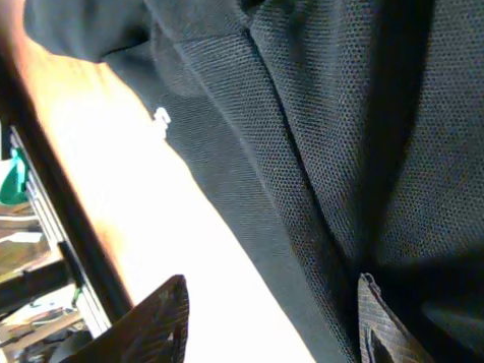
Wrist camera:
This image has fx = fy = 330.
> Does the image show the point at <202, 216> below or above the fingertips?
Above
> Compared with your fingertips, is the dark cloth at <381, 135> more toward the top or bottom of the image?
Top
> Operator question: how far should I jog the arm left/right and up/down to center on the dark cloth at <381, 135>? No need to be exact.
Right: 0.03 meters / up: 0.05 meters
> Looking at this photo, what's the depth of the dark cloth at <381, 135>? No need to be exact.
Approximately 0.08 meters
